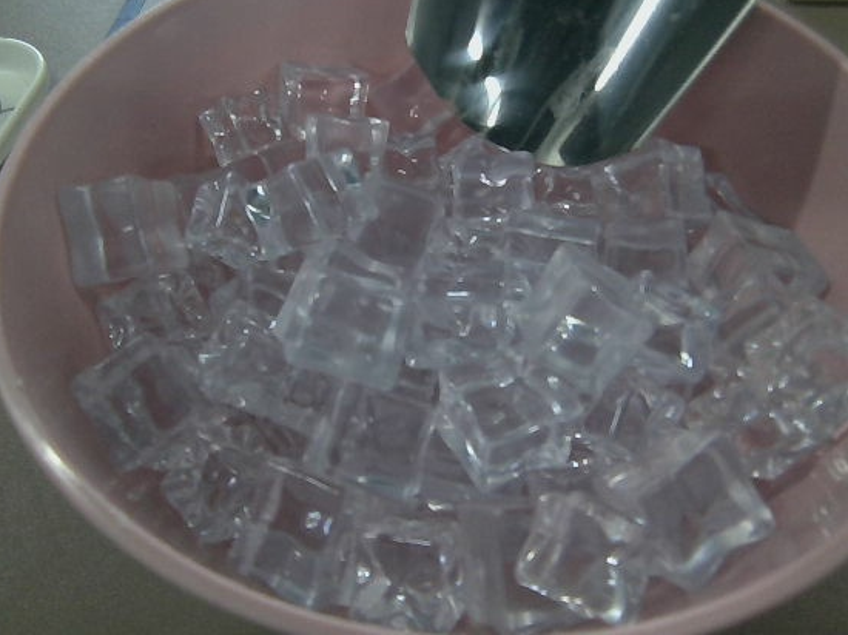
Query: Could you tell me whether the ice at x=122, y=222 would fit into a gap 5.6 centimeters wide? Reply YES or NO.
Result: YES
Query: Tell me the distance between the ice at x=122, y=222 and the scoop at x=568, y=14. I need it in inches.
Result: The Euclidean distance from the ice at x=122, y=222 to the scoop at x=568, y=14 measures 4.6 inches.
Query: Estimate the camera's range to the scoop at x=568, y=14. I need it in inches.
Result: From the viewpoint of this photo, the scoop at x=568, y=14 is 6.0 inches away.
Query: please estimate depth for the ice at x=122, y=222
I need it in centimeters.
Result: The range from the camera to the ice at x=122, y=222 is 18.1 centimeters.
